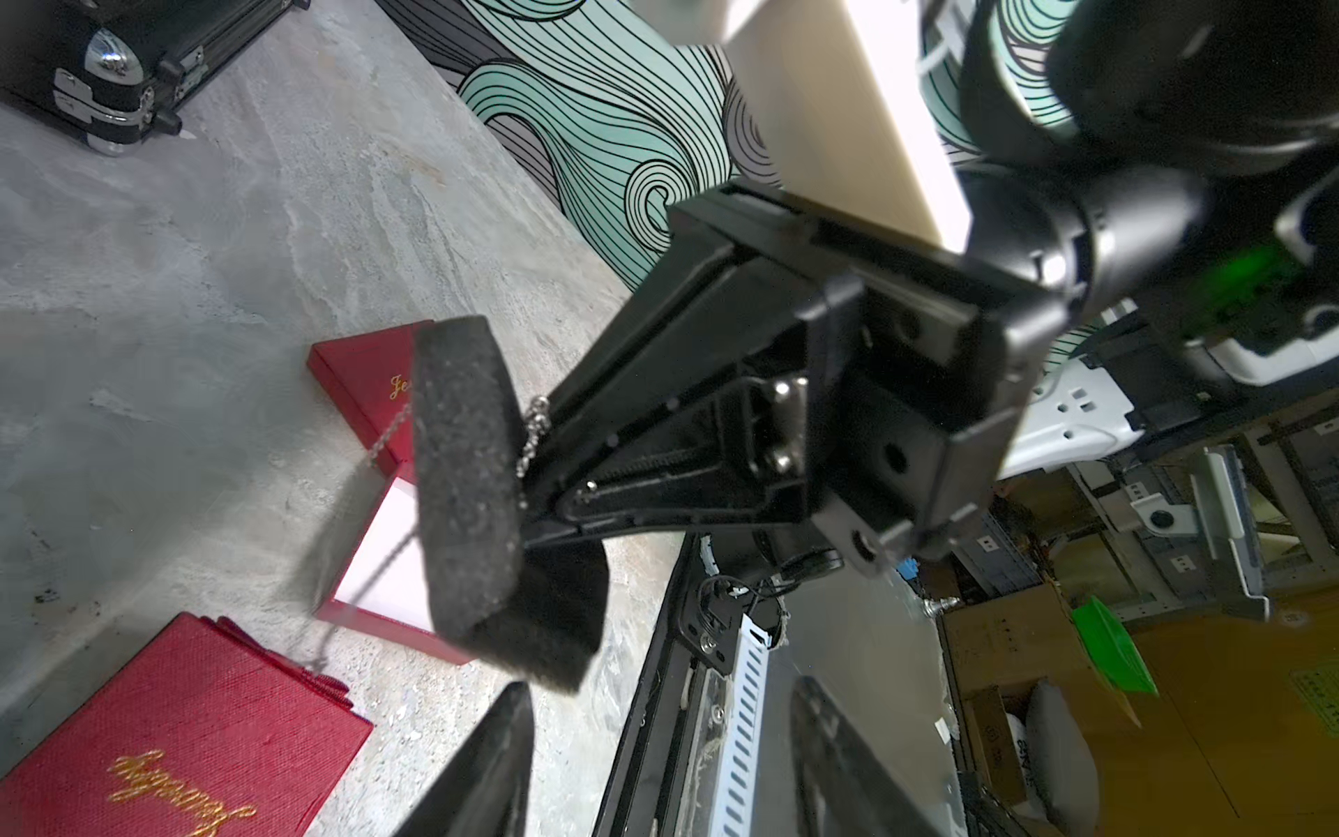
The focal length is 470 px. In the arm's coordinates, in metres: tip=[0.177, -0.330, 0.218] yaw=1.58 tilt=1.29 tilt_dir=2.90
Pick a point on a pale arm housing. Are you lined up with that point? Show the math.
Pale arm housing: at (855, 131)
Going straight down, the gripper lands at: (358, 794)
Error right in the picture ≈ -0.020 m, ignoring height (the point only appears right of the landing spot because of the viewpoint)
Error up in the picture ≈ 0.072 m
Picture right, in the arm's axes = (cos(yaw), sin(yaw)) = (cos(1.58), sin(1.58)) = (-0.009, 1.000)
Picture up, in the arm's axes = (-sin(yaw), cos(yaw)) = (-1.000, -0.009)
Move = error right * picture right + error up * picture up = -0.020 * (-0.009, 1.000) + 0.072 * (-1.000, -0.009) = (-0.072, -0.021) m
Target = tip + move = (0.177, -0.330) + (-0.072, -0.021) = (0.105, -0.351) m
Distance to move = sqrt((-0.072)^2 + (-0.021)^2) = 0.075 m
Lined up (within 0.02 m)? 0.075 >= 0.02, so no
